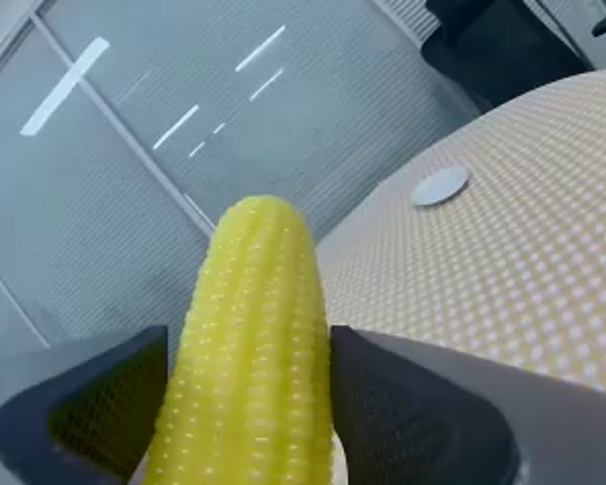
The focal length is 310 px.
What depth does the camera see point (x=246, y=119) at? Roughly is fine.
1068 mm.
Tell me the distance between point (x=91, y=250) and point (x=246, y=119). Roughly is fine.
878 mm.
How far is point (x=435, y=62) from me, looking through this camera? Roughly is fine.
951 mm.
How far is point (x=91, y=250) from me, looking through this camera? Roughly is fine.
1156 mm.
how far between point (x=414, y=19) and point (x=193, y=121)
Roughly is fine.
968 mm.
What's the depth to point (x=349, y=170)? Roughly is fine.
1142 mm.
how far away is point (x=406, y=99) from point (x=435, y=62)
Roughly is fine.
177 mm.
